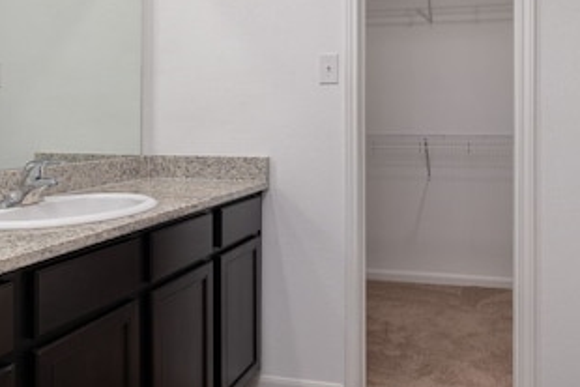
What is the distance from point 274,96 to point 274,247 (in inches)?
23.9

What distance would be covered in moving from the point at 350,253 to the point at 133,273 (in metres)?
0.85

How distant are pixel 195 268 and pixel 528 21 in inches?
55.1

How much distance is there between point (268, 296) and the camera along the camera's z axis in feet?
7.25

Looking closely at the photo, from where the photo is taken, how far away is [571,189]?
68.2 inches

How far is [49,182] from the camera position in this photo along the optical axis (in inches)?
66.0

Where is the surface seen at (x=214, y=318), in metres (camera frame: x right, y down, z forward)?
(-0.24, 0.40, 1.88)

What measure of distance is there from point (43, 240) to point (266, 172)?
99 centimetres

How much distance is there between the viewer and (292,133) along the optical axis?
208 cm

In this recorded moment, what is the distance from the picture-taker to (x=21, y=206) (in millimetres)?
1708

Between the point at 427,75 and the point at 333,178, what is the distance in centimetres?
170

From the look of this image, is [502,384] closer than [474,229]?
Yes

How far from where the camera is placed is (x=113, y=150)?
2.21m

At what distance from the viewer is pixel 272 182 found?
2.14 meters

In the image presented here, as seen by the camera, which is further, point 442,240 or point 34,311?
point 442,240

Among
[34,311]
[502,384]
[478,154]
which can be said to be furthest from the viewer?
[478,154]

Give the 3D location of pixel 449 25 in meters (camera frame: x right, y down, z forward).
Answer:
(1.07, -1.13, 3.24)

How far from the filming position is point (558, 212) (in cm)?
176

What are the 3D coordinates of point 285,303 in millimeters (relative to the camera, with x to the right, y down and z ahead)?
(-1, 425, 2188)

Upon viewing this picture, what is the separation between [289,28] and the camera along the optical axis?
2017 millimetres

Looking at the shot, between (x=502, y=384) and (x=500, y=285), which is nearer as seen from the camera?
(x=502, y=384)

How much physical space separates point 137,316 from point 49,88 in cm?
93

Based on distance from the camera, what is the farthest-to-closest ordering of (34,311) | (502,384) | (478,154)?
(478,154) > (502,384) > (34,311)
